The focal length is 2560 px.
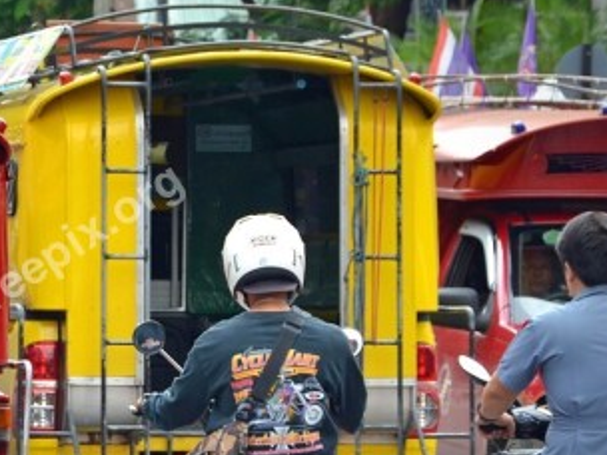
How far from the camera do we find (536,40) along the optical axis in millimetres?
32703

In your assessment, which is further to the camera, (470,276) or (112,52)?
(470,276)

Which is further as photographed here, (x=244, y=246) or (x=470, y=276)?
(x=470, y=276)

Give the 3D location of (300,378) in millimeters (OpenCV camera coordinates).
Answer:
(-10, 519, 8811)

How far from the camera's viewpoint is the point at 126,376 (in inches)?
458

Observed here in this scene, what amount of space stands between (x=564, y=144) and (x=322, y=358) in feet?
18.0

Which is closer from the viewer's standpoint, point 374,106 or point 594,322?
point 594,322

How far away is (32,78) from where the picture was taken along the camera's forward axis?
12.4 m

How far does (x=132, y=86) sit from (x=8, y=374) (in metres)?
1.54

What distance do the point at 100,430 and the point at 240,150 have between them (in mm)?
3106

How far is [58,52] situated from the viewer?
12.6 metres

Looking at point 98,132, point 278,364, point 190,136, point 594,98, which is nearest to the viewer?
point 278,364

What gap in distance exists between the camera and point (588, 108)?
639 inches

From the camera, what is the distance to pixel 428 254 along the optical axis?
12.2 m

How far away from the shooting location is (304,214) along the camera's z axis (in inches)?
546

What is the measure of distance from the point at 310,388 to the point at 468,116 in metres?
7.07

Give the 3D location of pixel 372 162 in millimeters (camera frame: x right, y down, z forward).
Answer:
(322, -304, 12080)

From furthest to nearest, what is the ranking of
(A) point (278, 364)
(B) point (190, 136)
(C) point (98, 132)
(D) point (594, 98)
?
(D) point (594, 98) → (B) point (190, 136) → (C) point (98, 132) → (A) point (278, 364)

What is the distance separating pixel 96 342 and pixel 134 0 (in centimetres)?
3982

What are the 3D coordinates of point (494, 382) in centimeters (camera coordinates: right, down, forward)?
(68, 55, 912)

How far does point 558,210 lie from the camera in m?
14.4

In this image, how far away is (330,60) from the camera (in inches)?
465

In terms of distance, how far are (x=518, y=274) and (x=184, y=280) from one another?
1.87 metres
